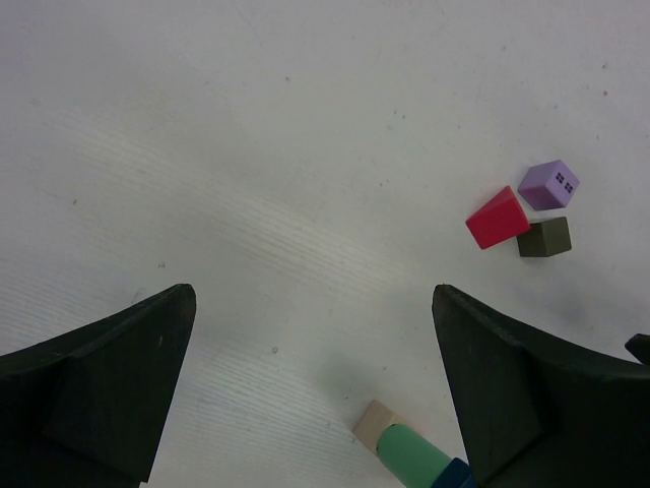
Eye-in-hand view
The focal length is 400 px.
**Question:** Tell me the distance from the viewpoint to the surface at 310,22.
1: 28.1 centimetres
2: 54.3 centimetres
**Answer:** 1

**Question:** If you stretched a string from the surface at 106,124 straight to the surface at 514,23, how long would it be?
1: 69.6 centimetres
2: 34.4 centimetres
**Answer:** 2

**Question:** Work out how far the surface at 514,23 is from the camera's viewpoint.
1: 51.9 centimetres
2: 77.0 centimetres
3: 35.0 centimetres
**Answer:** 3

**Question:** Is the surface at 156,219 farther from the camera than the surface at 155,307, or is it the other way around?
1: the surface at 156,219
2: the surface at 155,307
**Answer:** 1

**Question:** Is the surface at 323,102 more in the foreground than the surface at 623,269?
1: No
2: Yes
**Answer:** 2

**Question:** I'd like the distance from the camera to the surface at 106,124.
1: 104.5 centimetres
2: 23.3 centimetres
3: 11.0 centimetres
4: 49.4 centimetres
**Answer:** 2

